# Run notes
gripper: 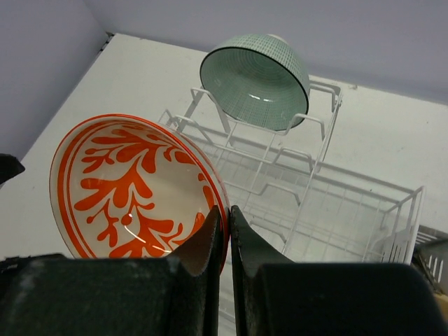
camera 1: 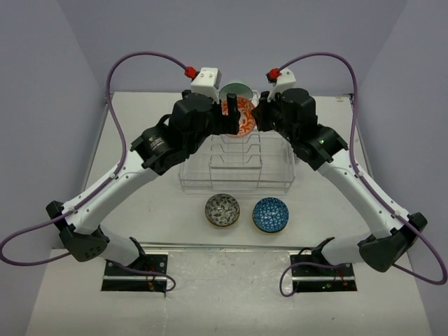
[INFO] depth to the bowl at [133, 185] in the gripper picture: 0.186 m
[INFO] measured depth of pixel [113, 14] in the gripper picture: 0.716 m
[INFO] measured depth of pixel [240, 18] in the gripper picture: 0.568 m
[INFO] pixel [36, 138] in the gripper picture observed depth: 0.711 m
